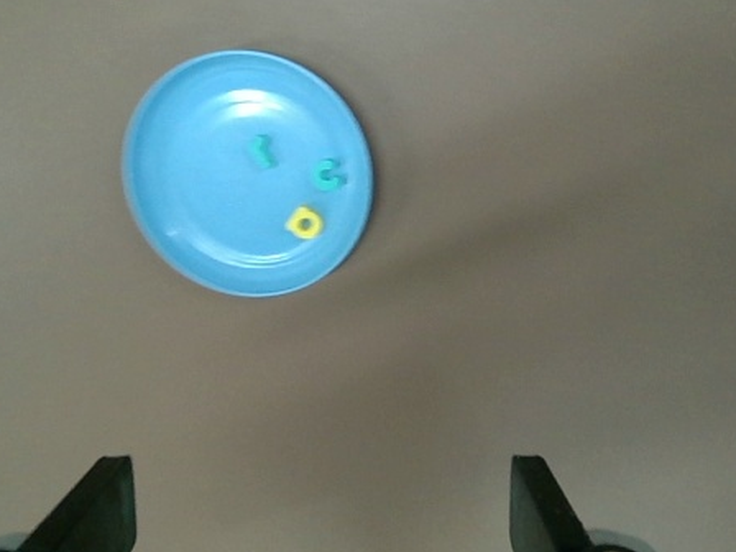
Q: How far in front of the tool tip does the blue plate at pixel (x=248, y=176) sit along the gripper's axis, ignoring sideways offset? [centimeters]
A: Looks like 36.5 centimeters.
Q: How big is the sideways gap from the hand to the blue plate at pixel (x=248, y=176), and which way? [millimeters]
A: Estimate: 85 millimeters left.
